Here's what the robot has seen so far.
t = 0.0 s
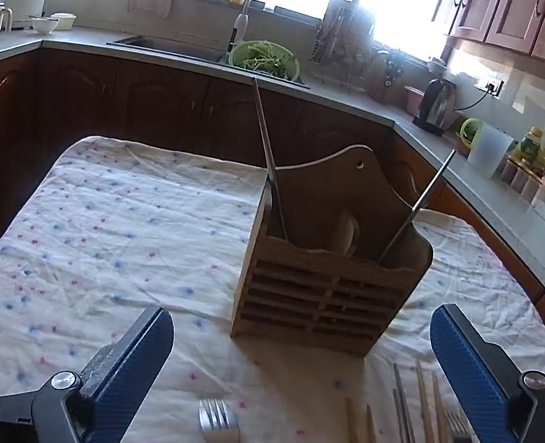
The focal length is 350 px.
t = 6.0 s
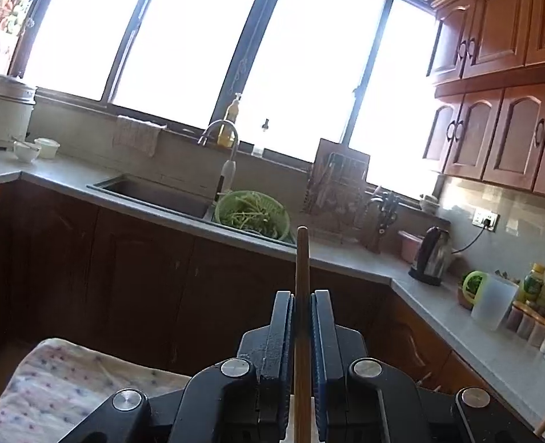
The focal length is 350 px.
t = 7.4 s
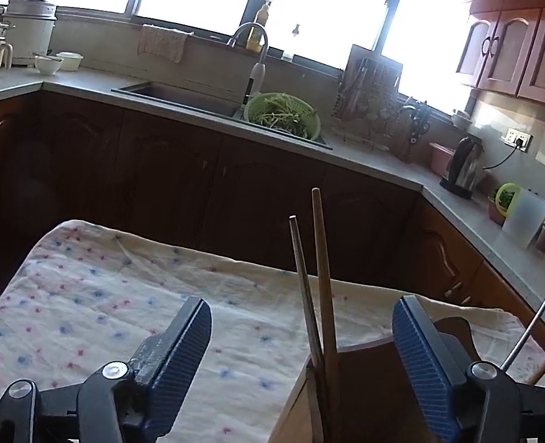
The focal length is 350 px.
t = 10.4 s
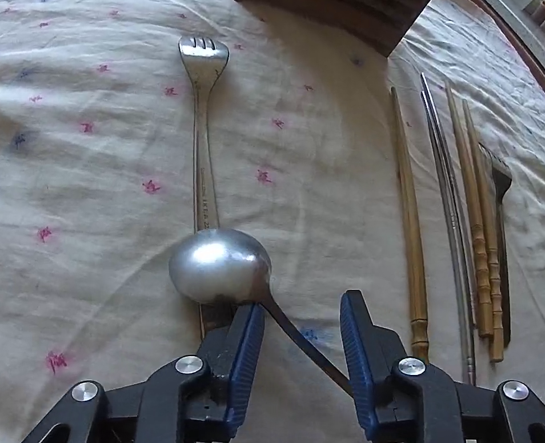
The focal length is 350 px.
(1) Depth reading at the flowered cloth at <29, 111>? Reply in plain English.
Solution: The depth is 12.9 cm.
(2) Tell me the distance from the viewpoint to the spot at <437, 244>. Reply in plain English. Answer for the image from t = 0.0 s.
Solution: Somewhere near 58.3 cm.
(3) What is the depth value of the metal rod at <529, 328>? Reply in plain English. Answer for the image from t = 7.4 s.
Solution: Depth: 18.7 cm.
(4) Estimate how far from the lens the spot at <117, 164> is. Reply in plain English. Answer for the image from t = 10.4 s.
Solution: Roughly 13.4 cm.
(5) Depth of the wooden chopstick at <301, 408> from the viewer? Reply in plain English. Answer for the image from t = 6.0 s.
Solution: It's 10.6 cm away.
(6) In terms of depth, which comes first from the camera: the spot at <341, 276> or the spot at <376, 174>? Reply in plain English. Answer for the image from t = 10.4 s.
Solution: I'd say the spot at <341, 276>.
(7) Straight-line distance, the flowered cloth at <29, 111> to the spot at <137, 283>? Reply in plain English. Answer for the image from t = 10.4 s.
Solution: Around 9.8 cm, point to point.
